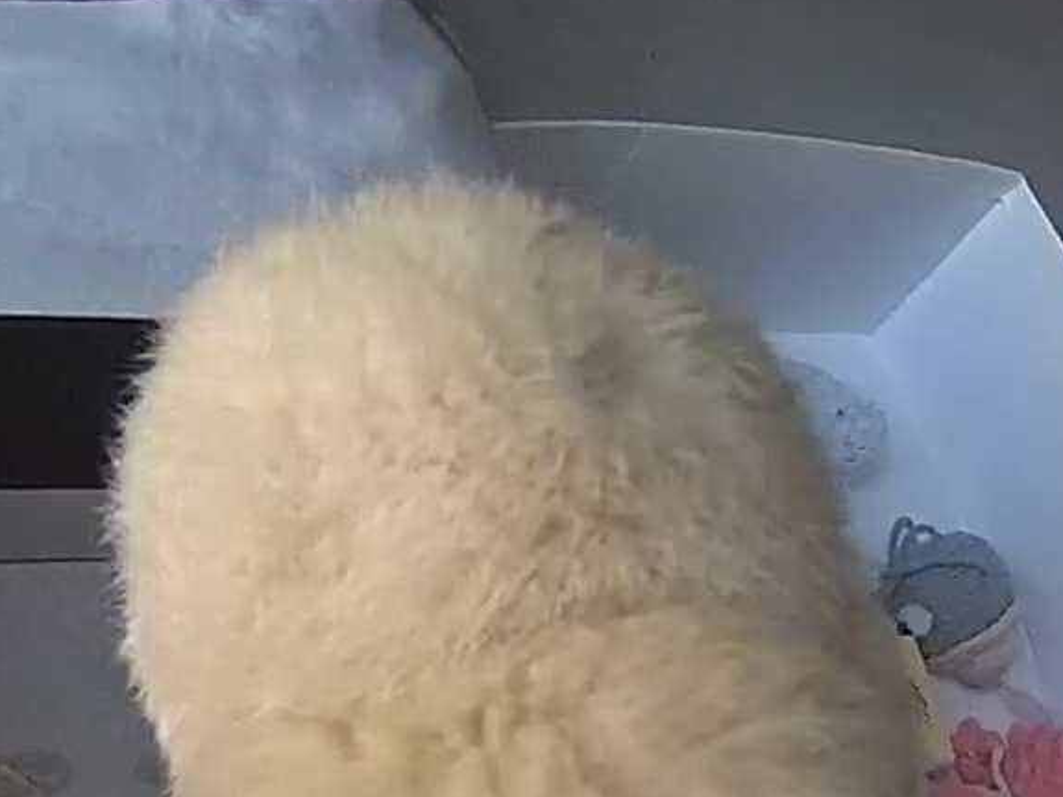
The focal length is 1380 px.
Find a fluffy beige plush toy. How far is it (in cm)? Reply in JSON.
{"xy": [529, 699], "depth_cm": 11.0}
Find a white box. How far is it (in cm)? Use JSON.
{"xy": [908, 272], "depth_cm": 57.5}
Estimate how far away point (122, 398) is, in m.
0.198
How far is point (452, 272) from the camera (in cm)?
12.4
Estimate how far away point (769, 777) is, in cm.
10.7
